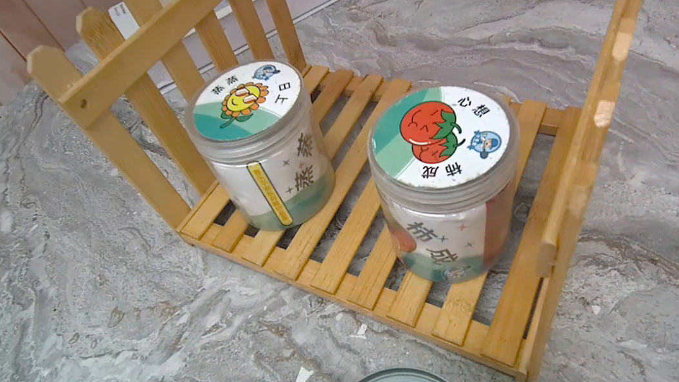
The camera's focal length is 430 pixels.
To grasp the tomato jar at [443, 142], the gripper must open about 0.077 m.
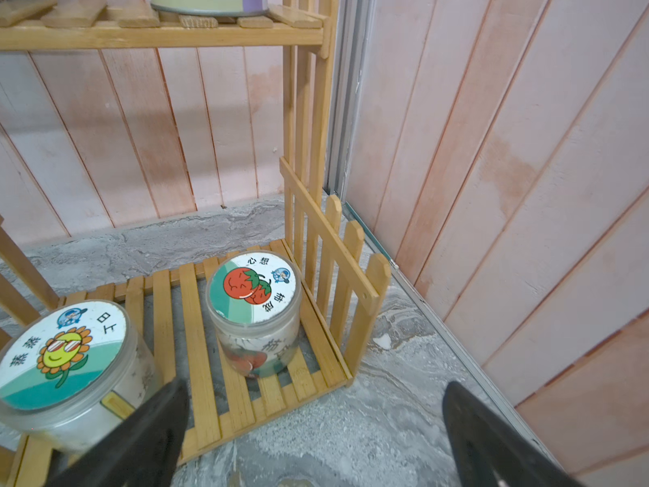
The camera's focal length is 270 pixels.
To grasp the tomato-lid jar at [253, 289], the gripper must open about 0.074 m.
